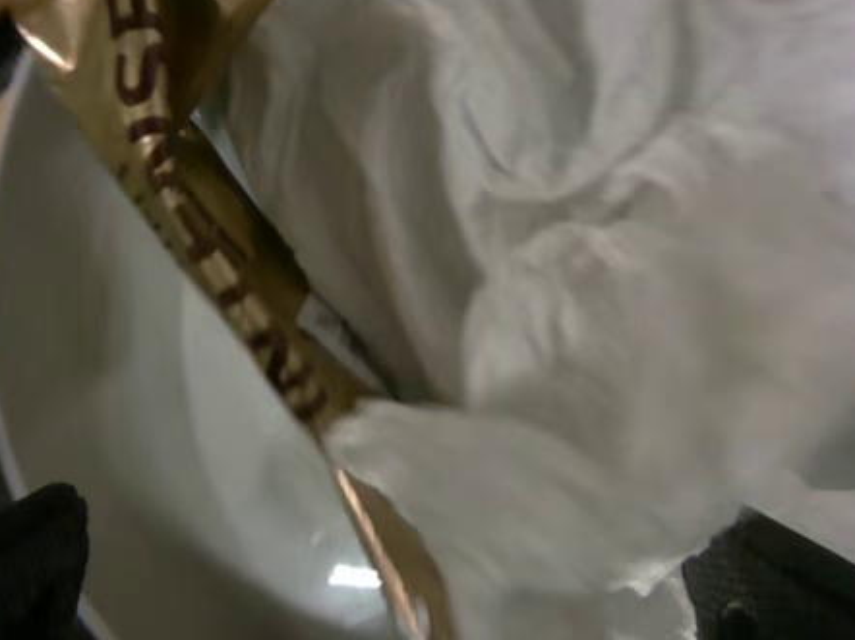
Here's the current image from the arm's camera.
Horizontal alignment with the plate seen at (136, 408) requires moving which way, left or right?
Left
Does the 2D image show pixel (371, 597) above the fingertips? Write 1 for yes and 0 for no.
0
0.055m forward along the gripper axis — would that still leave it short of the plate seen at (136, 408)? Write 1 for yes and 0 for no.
0
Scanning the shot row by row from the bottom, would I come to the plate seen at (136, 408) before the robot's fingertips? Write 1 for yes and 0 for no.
0
